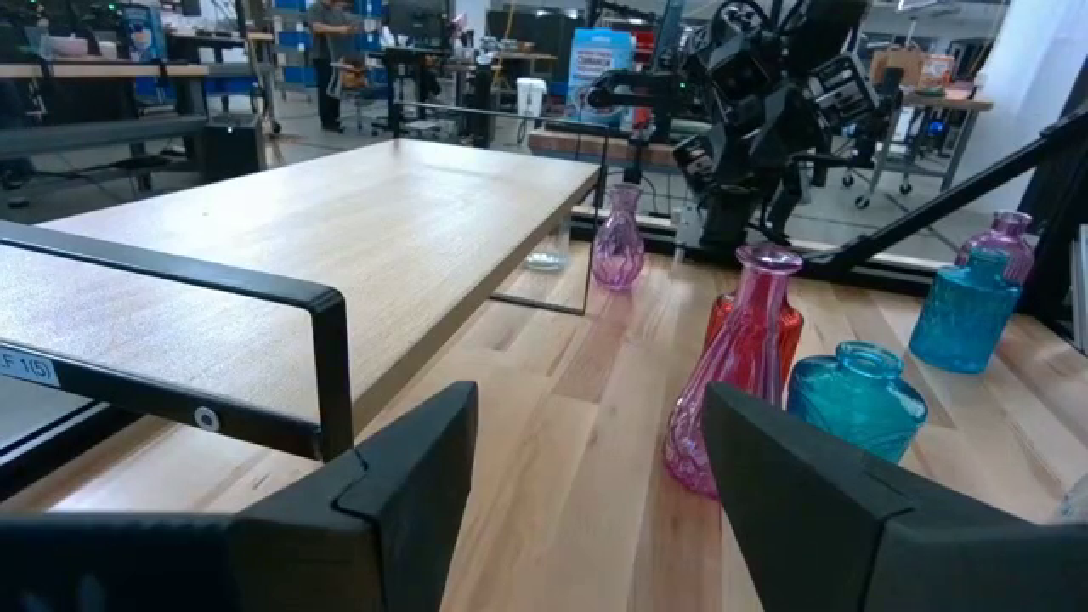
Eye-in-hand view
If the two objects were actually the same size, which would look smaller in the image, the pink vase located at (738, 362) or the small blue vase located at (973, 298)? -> the small blue vase
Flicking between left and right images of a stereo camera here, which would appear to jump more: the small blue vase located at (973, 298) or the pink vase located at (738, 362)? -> the pink vase
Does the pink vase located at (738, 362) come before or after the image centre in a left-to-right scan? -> after
